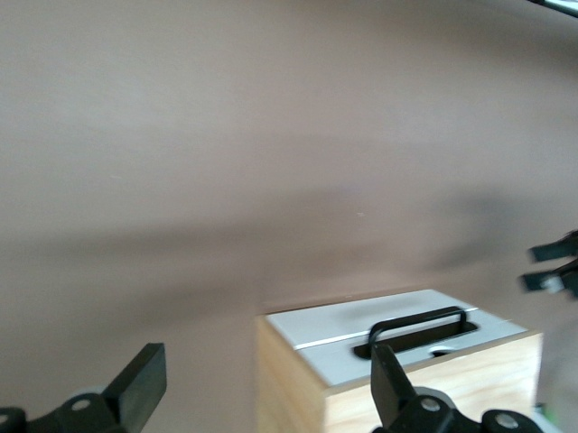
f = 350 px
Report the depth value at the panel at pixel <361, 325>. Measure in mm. Maybe 485 millimeters.
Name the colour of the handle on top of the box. The handle is black.
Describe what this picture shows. A pale wooden box with a light-coloured top and a black handle sits by a plain wall, with black gripper parts at the lower edge and more black parts at the right.
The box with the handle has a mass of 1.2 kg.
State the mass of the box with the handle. 1.2 kg
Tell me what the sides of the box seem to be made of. They seem to be made of wood.
